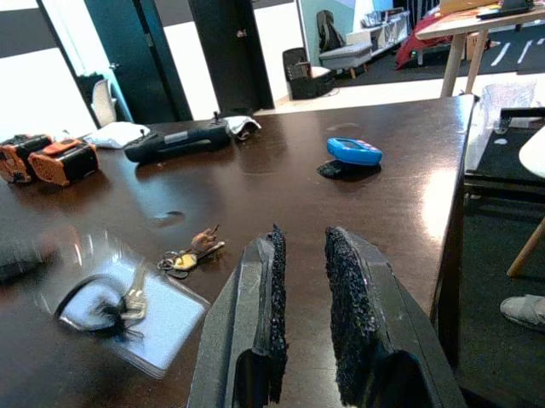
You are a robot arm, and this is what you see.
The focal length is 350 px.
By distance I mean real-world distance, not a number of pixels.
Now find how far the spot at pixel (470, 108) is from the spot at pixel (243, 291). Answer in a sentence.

It's about 55.9 cm.

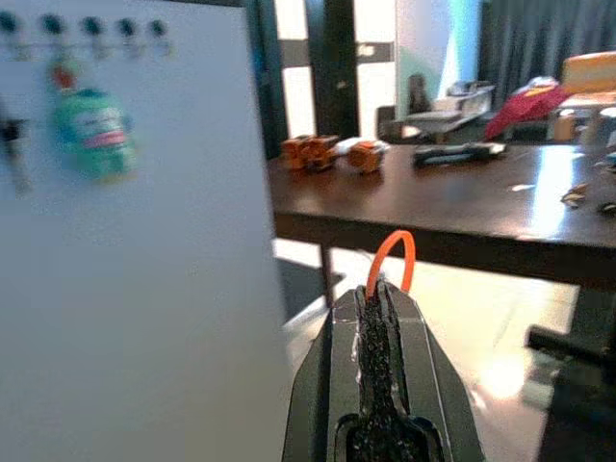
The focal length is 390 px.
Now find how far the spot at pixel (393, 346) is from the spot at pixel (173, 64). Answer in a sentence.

It's about 53.6 cm.

